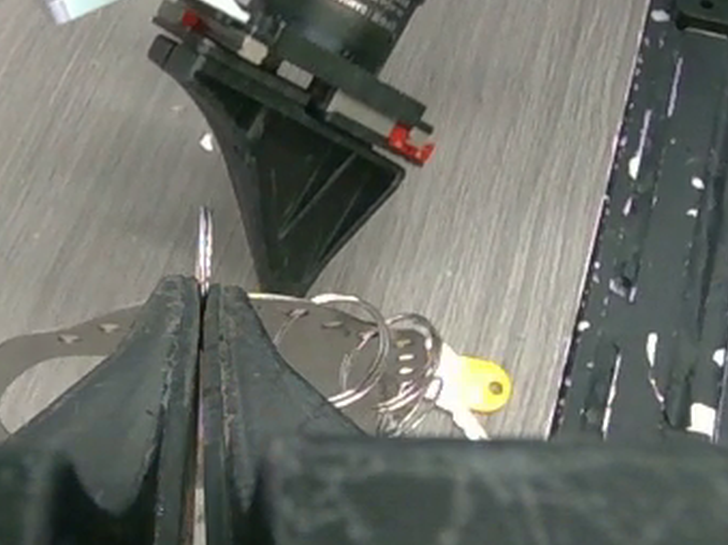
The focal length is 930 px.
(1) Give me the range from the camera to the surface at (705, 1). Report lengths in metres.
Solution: 0.50 m.
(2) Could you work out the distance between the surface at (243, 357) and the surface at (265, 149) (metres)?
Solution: 0.24 m.
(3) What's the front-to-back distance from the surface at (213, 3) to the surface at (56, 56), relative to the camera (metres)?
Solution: 0.18 m.
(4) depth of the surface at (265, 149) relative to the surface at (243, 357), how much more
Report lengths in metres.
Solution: 0.23 m.
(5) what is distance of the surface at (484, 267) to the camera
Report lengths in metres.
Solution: 0.44 m.
